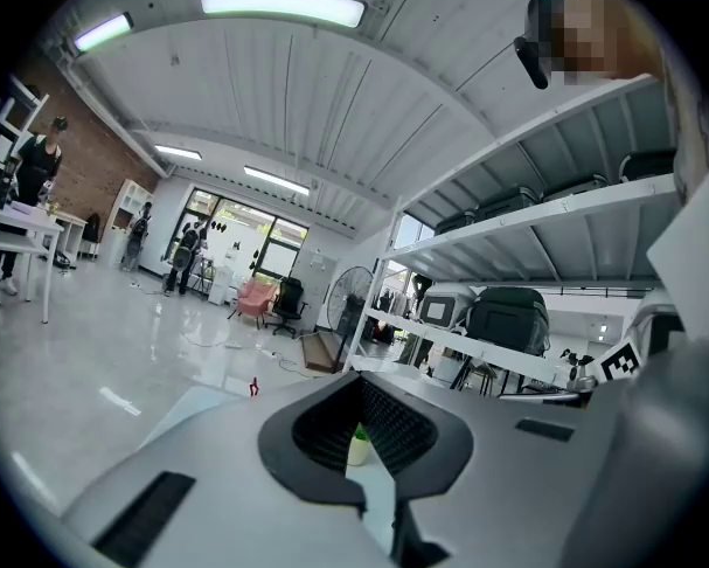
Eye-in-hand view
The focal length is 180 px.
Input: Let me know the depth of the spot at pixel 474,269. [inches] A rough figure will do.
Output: 36 inches
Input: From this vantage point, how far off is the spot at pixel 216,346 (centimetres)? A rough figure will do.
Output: 179 centimetres
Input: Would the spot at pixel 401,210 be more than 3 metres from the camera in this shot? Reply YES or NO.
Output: NO
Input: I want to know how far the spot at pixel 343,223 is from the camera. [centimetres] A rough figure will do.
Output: 435 centimetres
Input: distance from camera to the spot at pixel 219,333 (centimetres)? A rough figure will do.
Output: 212 centimetres
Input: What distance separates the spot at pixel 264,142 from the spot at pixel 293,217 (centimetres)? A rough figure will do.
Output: 205 centimetres
